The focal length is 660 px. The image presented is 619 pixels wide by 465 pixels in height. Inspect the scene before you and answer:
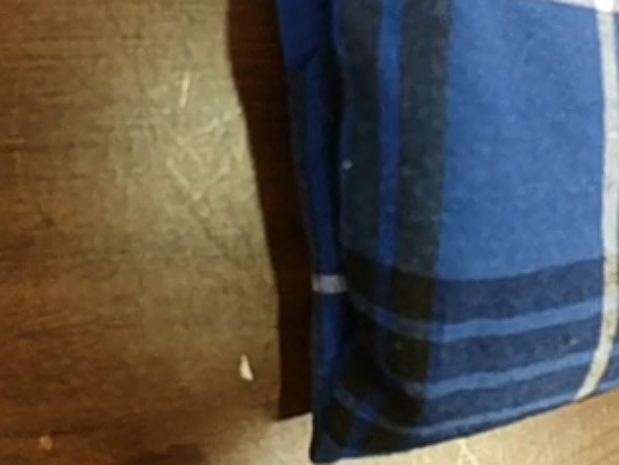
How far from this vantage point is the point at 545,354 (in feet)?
0.338

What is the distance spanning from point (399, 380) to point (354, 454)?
0.021 m

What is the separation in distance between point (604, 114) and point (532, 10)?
2.2 centimetres

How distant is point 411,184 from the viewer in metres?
0.091

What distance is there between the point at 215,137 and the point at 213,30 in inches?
0.75

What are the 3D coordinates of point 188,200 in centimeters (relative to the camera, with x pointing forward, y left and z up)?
(11.2, 2.1, 0.5)

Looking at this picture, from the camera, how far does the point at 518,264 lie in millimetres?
96

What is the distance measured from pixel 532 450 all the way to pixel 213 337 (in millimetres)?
82

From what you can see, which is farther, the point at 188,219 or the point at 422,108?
the point at 188,219

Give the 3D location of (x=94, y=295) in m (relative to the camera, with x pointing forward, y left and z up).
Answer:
(0.107, 0.036, -0.011)

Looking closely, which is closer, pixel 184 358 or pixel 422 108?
pixel 422 108

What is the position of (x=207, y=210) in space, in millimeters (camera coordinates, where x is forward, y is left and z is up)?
(113, 18, 4)

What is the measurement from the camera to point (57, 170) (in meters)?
0.103

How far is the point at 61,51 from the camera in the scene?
10.2 centimetres

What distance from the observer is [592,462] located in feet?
0.504

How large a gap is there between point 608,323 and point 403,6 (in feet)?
0.214

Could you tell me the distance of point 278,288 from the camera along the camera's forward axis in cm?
11.9

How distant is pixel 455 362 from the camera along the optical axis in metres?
0.098

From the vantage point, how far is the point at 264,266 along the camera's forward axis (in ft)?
0.387

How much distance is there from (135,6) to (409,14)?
0.162 ft
